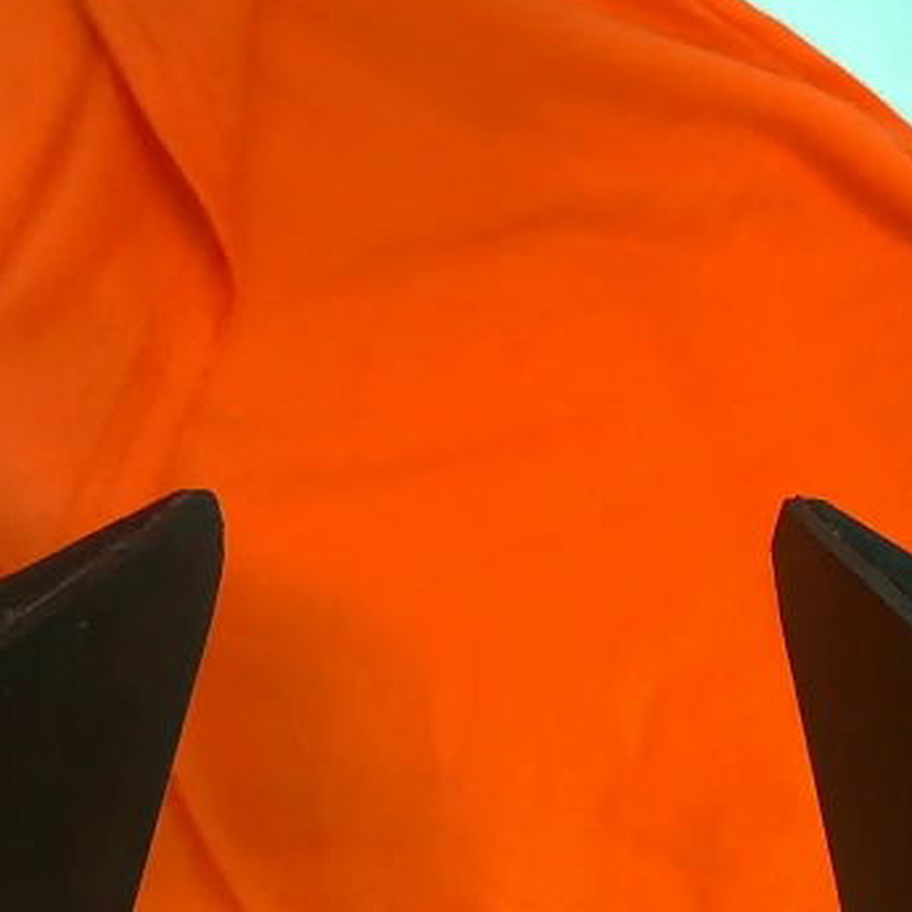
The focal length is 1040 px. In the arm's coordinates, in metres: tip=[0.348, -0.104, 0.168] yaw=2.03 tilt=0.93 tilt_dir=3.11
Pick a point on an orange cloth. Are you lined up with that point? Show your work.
Orange cloth: pixel (252, 138)
Spot straight below the gripper: (219, 418)
Error right in the picture ≈ 0.009 m
Error up in the picture ≈ 0.072 m
Picture right, in the arm's axes = (cos(yaw), sin(yaw)) = (cos(2.03), sin(2.03)) = (-0.443, 0.896)
Picture up, in the arm's axes = (-sin(yaw), cos(yaw)) = (-0.896, -0.443)
Move = error right * picture right + error up * picture up = 0.009 * (-0.443, 0.896) + 0.072 * (-0.896, -0.443) = (-0.068, -0.024) m
New position = tip + move = (0.348, -0.104) + (-0.068, -0.024) = (0.280, -0.128) m
Distance to move = sqrt((-0.068)^2 + (-0.024)^2) = 0.072 m
Lined up (within 0.02 m)? 0.072 >= 0.02, so no
